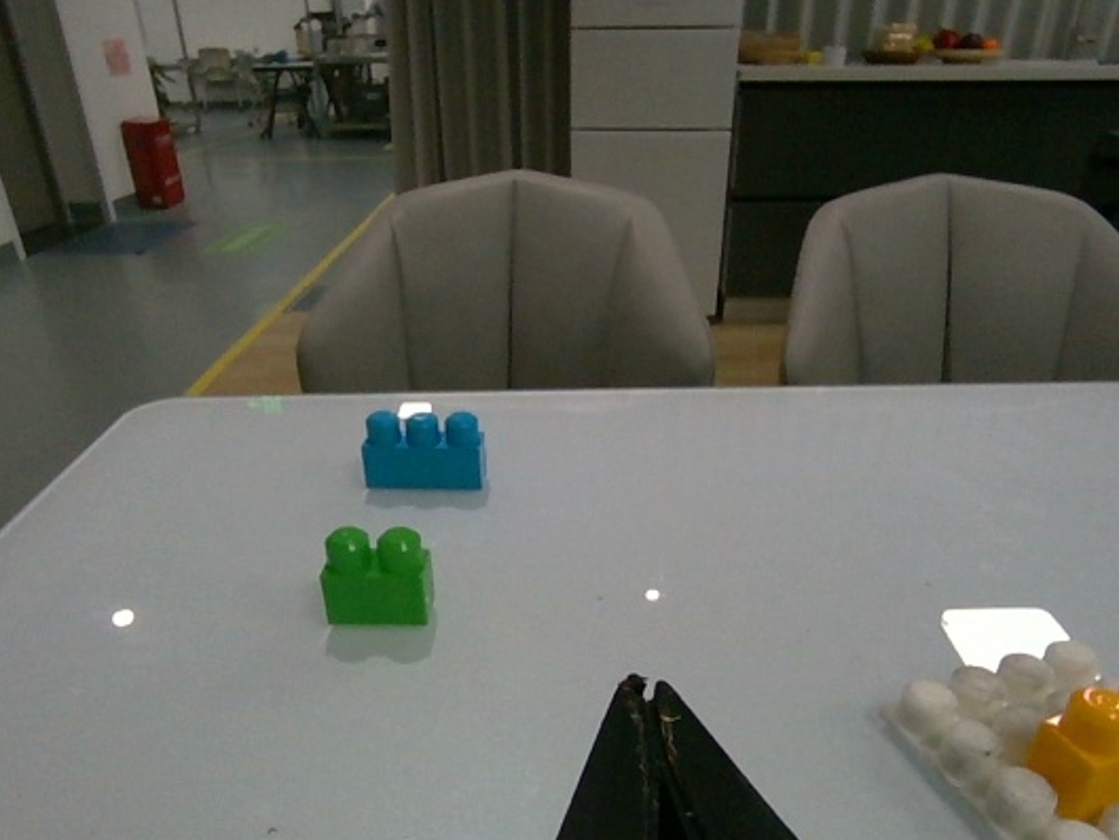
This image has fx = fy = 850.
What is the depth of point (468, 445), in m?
0.675
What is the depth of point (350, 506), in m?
0.682
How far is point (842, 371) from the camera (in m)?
0.977
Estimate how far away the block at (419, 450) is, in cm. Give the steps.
Real span ~ 10.1 cm
Endpoints: (362, 449), (483, 452)
Span in pixels = sqrt((483 - 362)**2 + (452 - 449)**2) = 121 px
Depth = focal length * real span / span in pixels = 850 * 10.1 / 121 = 71.0 cm
